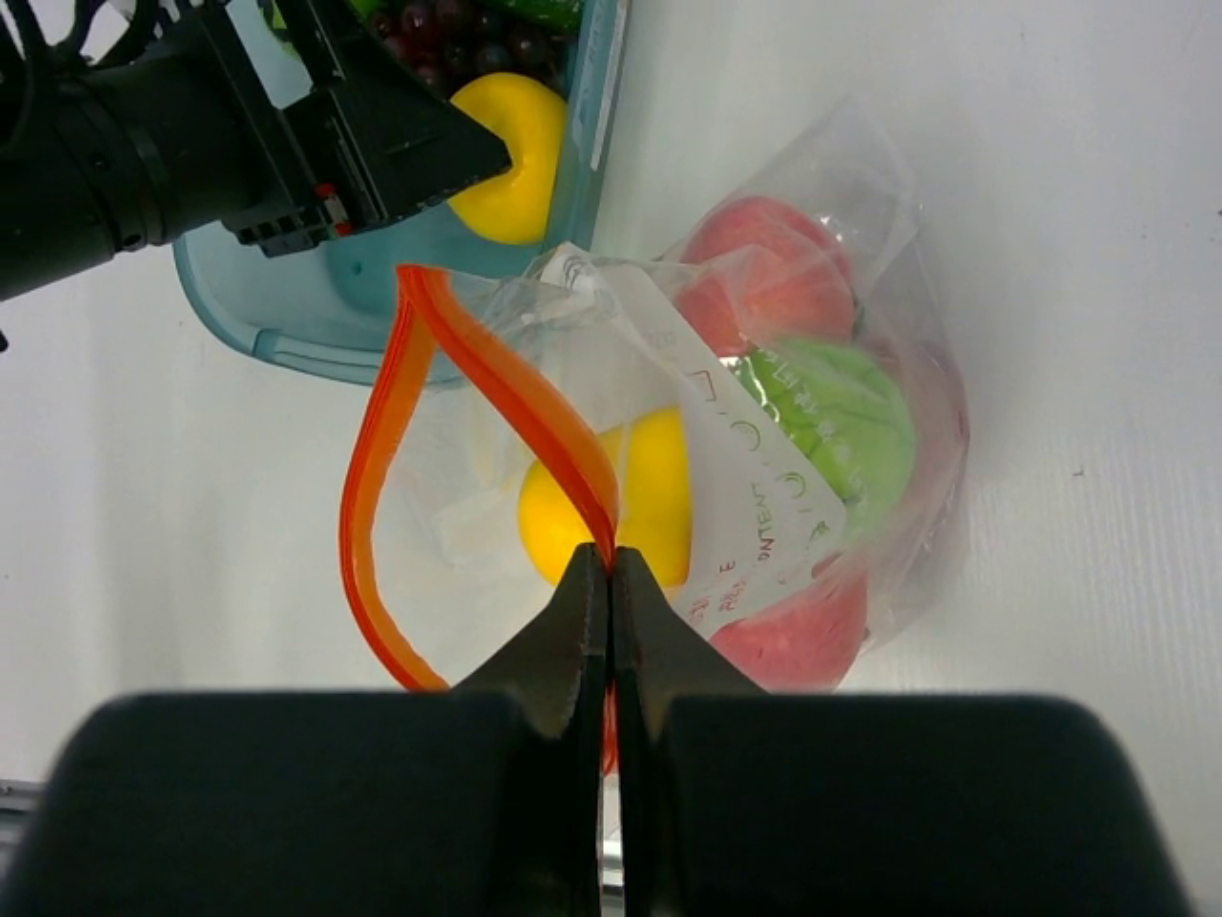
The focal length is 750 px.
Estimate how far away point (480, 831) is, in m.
0.032
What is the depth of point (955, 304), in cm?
35.1
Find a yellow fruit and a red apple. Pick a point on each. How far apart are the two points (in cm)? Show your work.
Yellow fruit: at (506, 209), depth ~ 36.5 cm
Red apple: at (787, 285), depth ~ 28.5 cm
Gap across the image ~ 13.2 cm
Depth gap = 36.5 - 28.5 = 8.0 cm
Distance = sqrt(gap across the image**2 + depth gap**2) = sqrt(13.2**2 + 8.0**2) = 15.4 cm
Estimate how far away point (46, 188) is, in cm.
23.0
